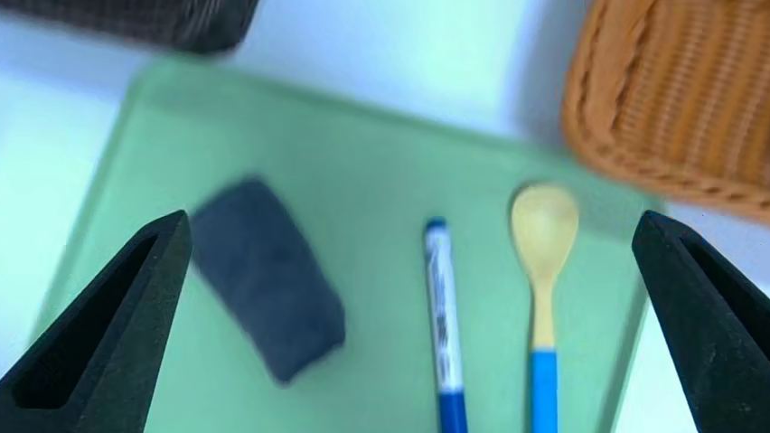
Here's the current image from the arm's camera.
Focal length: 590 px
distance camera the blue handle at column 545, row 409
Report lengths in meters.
0.344m
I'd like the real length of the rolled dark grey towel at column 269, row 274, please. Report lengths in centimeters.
12.1cm
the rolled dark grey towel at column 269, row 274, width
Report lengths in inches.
2.5in
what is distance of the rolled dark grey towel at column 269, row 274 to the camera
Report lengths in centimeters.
35.2cm
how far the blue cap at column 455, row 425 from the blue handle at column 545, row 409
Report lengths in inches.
2.1in
